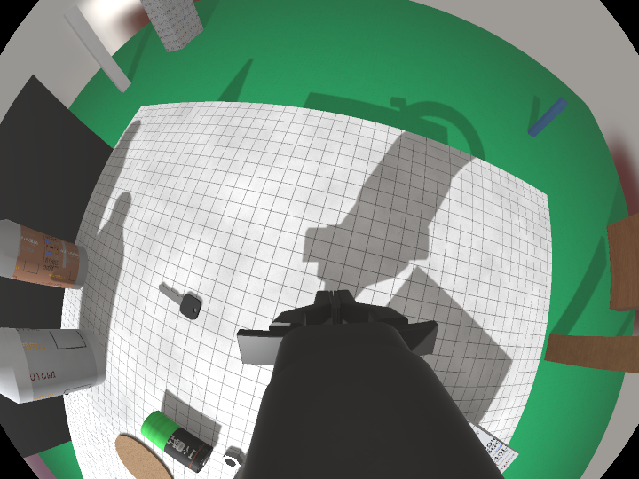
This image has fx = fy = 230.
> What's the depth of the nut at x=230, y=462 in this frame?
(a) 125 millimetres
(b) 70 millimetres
(a) 125 millimetres
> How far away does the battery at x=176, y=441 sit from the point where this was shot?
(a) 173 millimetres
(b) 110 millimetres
(b) 110 millimetres
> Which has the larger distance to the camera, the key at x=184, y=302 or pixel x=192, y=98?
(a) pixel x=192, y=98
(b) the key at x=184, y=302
(a) pixel x=192, y=98
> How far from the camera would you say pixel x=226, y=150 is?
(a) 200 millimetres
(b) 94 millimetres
(a) 200 millimetres
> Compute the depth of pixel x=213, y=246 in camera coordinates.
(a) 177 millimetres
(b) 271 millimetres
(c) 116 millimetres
(a) 177 millimetres
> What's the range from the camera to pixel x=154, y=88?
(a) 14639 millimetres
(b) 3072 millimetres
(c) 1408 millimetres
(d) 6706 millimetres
(c) 1408 millimetres
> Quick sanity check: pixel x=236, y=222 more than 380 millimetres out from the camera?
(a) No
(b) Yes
(a) No
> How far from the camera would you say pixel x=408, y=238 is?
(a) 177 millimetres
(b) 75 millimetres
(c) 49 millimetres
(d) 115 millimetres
(a) 177 millimetres
